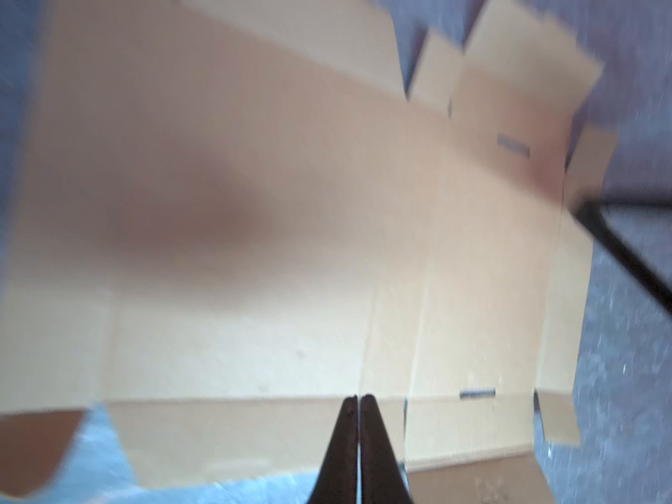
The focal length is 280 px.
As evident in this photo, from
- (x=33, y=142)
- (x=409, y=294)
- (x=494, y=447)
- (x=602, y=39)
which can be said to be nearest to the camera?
(x=33, y=142)

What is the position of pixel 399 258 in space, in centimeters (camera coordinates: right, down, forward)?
(4.6, 0.4, 19.8)

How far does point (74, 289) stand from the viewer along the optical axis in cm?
14.4

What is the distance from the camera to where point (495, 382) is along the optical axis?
0.765 feet

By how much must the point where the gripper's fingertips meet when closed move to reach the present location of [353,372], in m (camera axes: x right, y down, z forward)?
(0.005, 0.025, 0.097)

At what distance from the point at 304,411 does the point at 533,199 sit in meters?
0.246

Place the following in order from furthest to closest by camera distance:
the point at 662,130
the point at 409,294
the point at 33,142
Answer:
the point at 662,130
the point at 409,294
the point at 33,142

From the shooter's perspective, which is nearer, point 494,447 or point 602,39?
point 494,447

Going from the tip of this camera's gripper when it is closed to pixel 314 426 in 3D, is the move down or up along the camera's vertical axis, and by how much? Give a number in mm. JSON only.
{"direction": "down", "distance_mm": 54}

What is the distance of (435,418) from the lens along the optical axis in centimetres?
21.4

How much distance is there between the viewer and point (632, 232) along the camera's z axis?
0.292m

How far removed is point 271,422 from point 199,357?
5.7 cm

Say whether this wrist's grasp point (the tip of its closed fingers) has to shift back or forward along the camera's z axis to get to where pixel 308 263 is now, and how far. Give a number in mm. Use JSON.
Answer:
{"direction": "forward", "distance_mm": 84}

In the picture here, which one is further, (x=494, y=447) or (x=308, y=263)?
(x=494, y=447)

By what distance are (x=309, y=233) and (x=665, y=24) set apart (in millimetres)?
473

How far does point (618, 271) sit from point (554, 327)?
0.384 feet

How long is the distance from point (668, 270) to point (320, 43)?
0.472 m

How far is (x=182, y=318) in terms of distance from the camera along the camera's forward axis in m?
0.158

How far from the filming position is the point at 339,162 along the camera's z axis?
182 millimetres

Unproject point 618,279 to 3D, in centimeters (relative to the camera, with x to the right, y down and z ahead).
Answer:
(31.3, 2.9, 28.8)

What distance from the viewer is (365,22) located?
0.183 m

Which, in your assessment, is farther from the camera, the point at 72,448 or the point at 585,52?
the point at 585,52

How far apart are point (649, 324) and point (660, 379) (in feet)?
0.256

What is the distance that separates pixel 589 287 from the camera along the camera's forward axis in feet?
0.891

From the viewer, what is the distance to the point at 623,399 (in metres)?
0.302

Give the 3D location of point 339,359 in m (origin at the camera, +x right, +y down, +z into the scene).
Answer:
(0.003, 0.066, 0.187)

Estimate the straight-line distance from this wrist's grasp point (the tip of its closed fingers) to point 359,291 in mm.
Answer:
100
